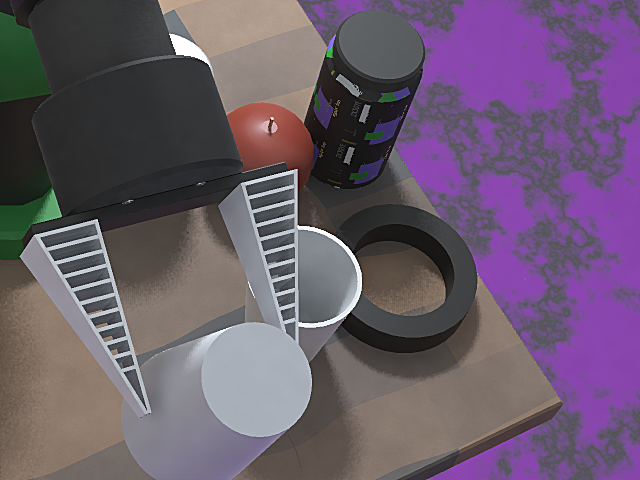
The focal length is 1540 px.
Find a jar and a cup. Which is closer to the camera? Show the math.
Jar: pixel (363, 97), depth ≈ 105.8 cm
Cup: pixel (217, 402), depth ≈ 61.2 cm
Comparison: 61.2 < 105.8
Answer: cup
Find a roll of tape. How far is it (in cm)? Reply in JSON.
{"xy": [439, 250], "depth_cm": 112.5}
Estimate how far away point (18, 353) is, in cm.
103.6
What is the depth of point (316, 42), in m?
1.23
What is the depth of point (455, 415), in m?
1.08
